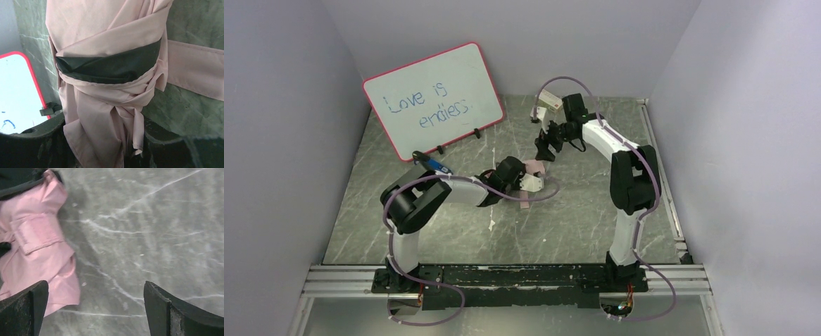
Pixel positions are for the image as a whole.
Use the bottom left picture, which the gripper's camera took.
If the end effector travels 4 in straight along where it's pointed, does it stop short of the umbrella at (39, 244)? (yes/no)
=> No.
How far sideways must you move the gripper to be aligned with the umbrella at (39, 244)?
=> Left 51 mm.
